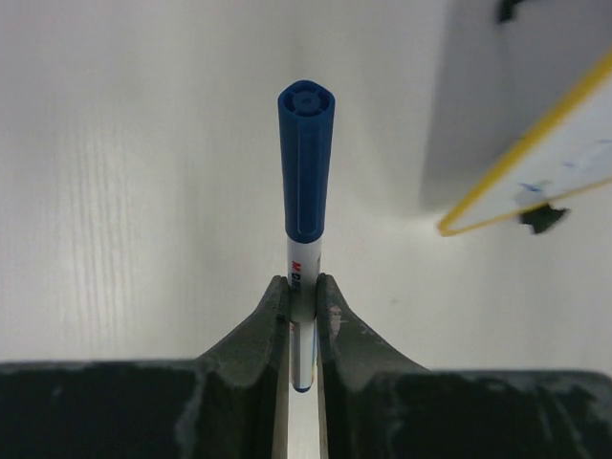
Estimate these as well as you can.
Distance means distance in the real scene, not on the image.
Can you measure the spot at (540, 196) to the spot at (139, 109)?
25.3 cm or so.
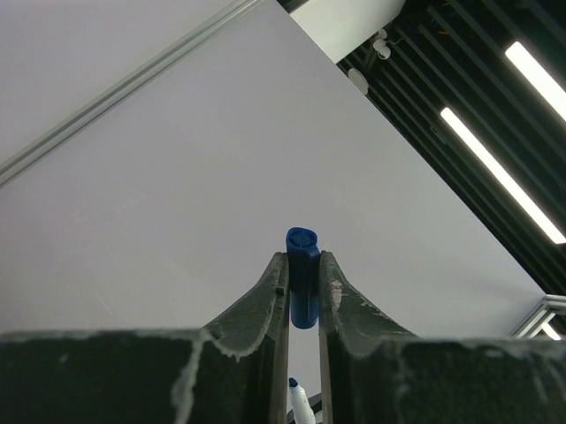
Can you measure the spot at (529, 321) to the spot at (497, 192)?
182.6 cm or so.
